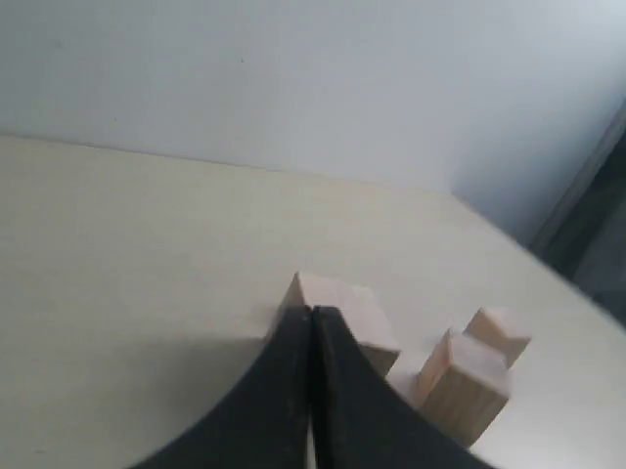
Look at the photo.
Q1. Please determine how far apart the point at (570, 63) and the point at (287, 339) are. Measure in inches. Answer in JSON.
A1. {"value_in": 47.8}

Q2. From where this photo was taken, how far away is the point at (286, 284), in inches? Answer in JSON.
A2. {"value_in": 21.7}

Q3. Could you estimate how far the point at (570, 63) is from the camera, in inches? Answer in JSON.
A3. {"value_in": 43.1}

Q4. Report the depth value at the point at (468, 120). Measure in inches. Answer in JSON.
A4. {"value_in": 40.5}

